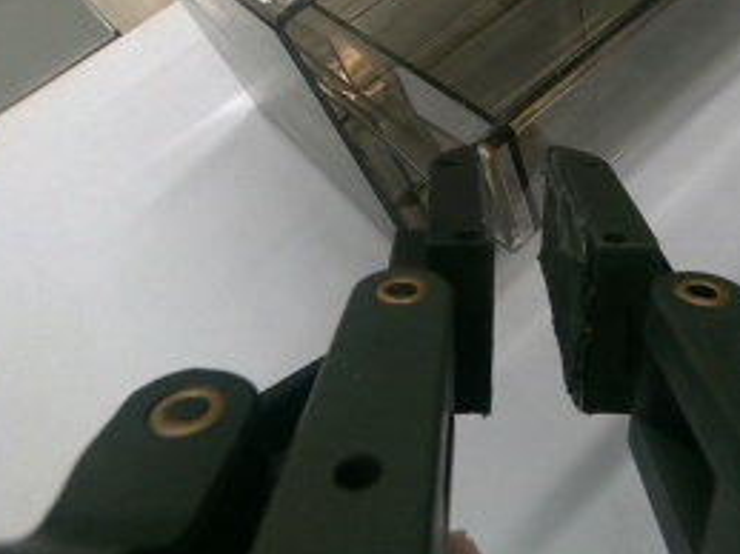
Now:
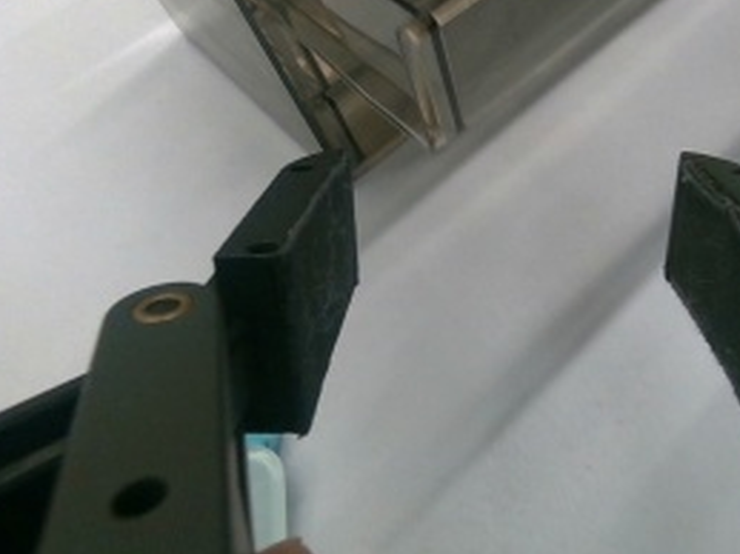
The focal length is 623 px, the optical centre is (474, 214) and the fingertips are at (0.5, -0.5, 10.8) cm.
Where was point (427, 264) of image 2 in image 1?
[514, 361]
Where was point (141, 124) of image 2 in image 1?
[220, 200]
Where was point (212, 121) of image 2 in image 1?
[289, 198]
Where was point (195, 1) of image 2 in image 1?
[266, 74]
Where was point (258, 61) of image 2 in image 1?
[340, 155]
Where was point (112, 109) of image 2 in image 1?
[193, 184]
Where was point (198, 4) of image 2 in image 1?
[268, 77]
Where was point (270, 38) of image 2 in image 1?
[358, 144]
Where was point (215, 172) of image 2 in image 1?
[294, 253]
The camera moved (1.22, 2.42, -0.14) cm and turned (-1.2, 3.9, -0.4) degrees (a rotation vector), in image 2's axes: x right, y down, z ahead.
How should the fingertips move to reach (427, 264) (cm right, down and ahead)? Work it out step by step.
Match in image 1: (514, 361)
Lens distortion: small
Corrected for the turn = (514, 361) rotated by (1.2, -3.9, 0.4) degrees = (470, 347)
Shift in y = 347 - 264 = 83 px
Pixels from centre = 347 - 214 = 133 px
Depth = (focal length · move down - pixels from centre · move ahead) / shift = (623 · 2.42 - 133 · (-0.14)) / 83 = (1507.66 - (-18.62)) / 83 = 1526.28 / 83 = 18.4 cm
Right of the camera = (x - centre x) · depth / focal length = (427 - 474) · 18.4 / 623 = -1.4 cm
Down from the camera = (y - centre y) · depth / focal length = (264 - 214) · 18.4 / 623 = 1.5 cm
From the fingertips = (right, down, depth) - fingertips = (-1.4, 1.5, 18.4) - (0.5, -0.5, 10.8) = (-1.9, 2.0, 7.6) cm
Between the fingers? no
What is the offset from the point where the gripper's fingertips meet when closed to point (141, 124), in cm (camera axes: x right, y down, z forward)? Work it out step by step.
Match in image 1: (220, 200)
Lens distortion: small
Corrected for the turn = (220, 200) rotated by (1.2, -3.9, 0.4) degrees = (169, 184)
Shift in y = 184 - 124 = 60 px
Pixels from centre = 184 - 214 = -30 px
Depth = (focal length · move down - pixels from centre · move ahead) / shift = (623 · 2.42 - (-30) · (-0.14)) / 60 = (1507.66 - 4.2) / 60 = 1503.46 / 60 = 25.1 cm
Right of the camera = (x - centre x) · depth / focal length = (141 - 474) · 25.1 / 623 = -13.4 cm
Down from the camera = (y - centre y) · depth / focal length = (124 - 214) · 25.1 / 623 = -3.6 cm
From the fingertips = (right, down, depth) - fingertips = (-13.4, -3.6, 25.1) - (0.5, -0.5, 10.8) = (-13.9, -3.1, 14.3) cm
Between the fingers? no
